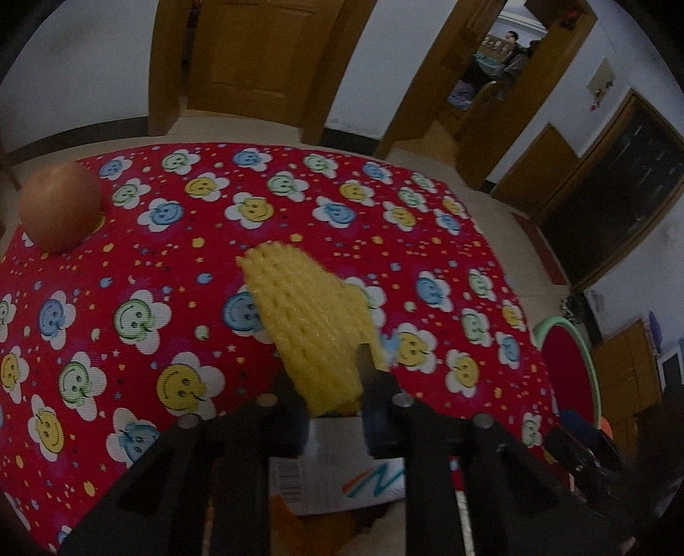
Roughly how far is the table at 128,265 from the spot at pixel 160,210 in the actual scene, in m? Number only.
0.055
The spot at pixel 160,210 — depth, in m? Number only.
0.164
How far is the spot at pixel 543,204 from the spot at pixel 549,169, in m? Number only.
0.461
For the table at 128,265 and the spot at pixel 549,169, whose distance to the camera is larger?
spot at pixel 549,169
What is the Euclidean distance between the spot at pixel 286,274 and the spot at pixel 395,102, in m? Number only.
1.465
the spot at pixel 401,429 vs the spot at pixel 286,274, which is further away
spot at pixel 286,274
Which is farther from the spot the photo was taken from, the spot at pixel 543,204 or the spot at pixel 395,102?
spot at pixel 543,204
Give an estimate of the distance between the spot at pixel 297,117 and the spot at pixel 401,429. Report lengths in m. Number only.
1.639
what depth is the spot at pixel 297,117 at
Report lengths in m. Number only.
1.325
